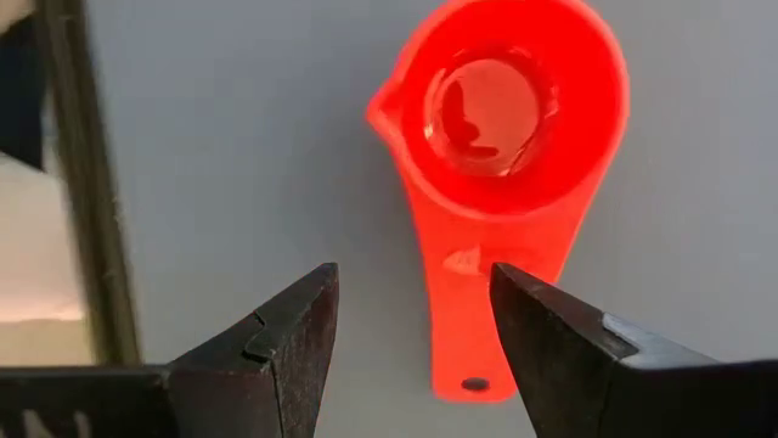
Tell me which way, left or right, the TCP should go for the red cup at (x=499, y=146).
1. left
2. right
2
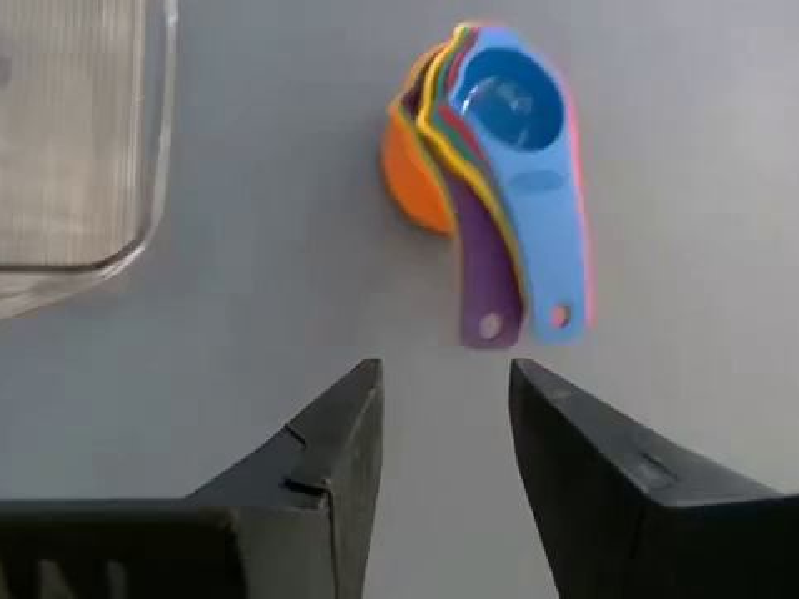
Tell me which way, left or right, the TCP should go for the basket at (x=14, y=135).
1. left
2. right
1
